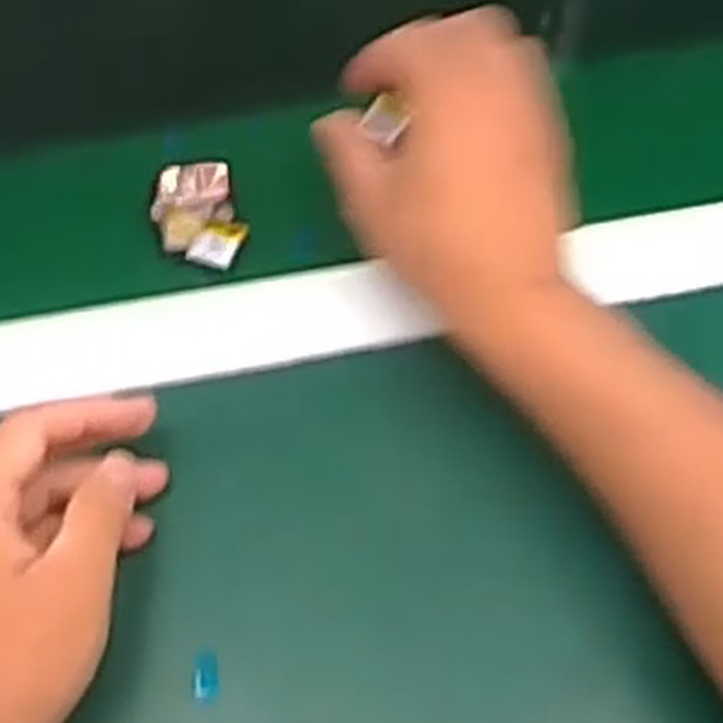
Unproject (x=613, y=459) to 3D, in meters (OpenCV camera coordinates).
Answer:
(0.084, 0.033, 0.449)

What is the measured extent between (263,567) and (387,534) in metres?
0.050

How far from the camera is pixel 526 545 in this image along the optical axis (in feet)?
1.659

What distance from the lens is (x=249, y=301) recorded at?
54.4 centimetres

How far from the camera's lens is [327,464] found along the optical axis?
51.5cm

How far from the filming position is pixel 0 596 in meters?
0.411

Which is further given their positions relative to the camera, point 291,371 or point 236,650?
point 291,371

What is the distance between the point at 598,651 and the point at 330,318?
166mm

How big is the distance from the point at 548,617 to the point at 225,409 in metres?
0.147

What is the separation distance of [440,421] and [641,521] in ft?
0.354

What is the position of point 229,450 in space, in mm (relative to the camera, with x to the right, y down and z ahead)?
(-54, 35, 512)

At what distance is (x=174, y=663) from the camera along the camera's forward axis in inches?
18.64

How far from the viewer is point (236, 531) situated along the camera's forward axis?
1.640ft

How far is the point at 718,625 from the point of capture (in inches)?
16.98

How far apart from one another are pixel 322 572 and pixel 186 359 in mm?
108

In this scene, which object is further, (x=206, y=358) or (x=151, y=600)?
(x=206, y=358)

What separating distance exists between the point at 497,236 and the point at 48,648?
0.216 metres

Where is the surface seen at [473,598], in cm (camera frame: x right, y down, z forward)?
(4.1, 8.8, 49.5)

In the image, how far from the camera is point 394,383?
53.5cm

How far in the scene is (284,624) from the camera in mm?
484
